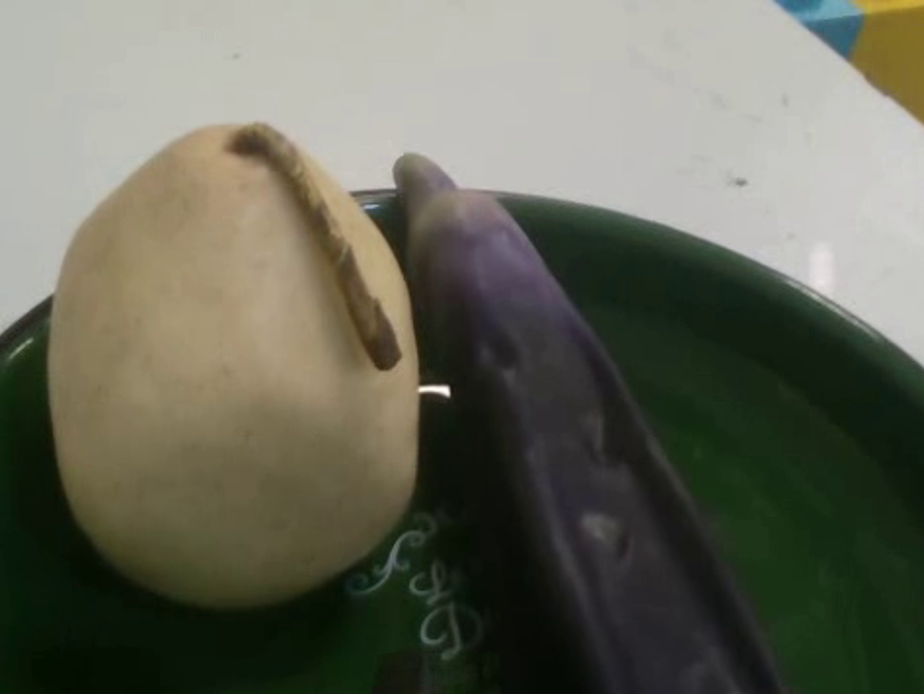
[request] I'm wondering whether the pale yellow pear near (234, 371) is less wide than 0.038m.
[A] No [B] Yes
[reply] [A]
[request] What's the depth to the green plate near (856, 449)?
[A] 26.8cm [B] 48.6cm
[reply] [A]
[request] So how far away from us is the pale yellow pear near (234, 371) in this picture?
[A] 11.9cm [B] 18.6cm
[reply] [B]
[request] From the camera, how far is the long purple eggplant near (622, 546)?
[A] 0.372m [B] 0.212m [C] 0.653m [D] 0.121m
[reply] [B]
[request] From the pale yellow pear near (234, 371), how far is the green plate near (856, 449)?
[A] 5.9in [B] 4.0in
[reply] [A]
